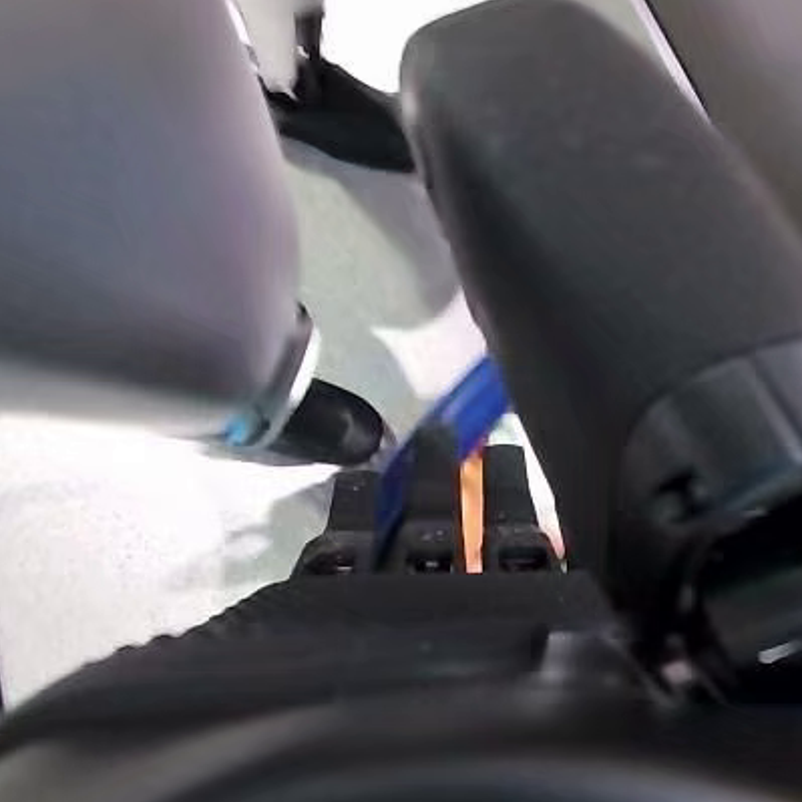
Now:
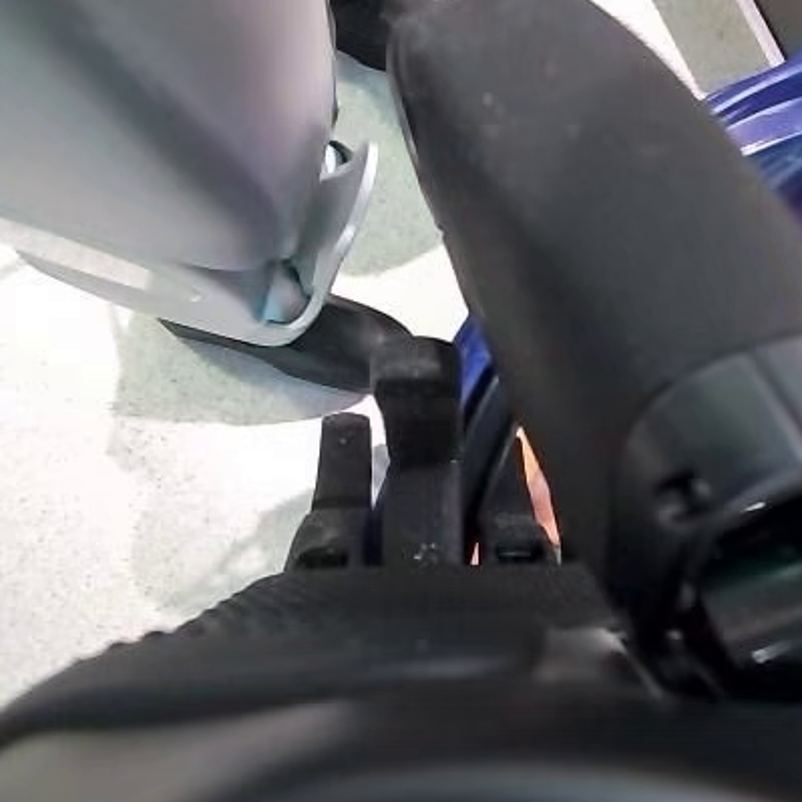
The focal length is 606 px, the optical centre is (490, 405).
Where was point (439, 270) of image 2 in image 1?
[399, 342]
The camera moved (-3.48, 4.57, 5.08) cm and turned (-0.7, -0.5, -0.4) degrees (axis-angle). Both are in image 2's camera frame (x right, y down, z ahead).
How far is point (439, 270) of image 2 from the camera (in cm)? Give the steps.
In image 1: (399, 342)
Lens distortion: small
Corrected for the turn = (399, 342) rotated by (0.7, 0.5, 0.4) degrees = (405, 334)
Disparity in y = 334 − 270 = 64 px
Pixels from centre = 334 − 405 = -71 px
Depth = (focal length × move down − pixels from centre × move ahead) / disparity = (606 × 4.57 − (-71) × 5.08) / 64 = (2769.42 − (-360.68)) / 64 = 3130.1 / 64 = 48.9 cm
